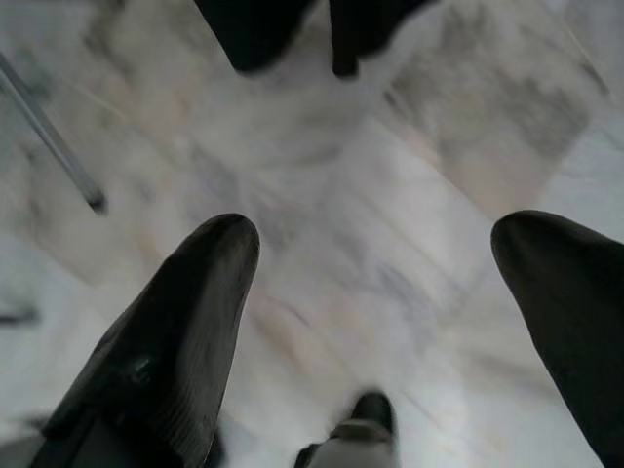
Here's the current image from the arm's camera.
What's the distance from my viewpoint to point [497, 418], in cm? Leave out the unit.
57.7
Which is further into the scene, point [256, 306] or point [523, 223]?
point [256, 306]
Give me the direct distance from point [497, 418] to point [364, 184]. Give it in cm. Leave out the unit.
41.5
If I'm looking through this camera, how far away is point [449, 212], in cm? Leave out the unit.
63.9
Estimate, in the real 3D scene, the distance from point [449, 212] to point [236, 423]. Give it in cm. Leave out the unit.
49.2
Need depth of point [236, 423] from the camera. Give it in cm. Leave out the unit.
63.8
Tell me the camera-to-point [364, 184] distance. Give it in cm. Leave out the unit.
67.2
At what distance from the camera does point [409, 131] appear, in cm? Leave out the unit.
67.4
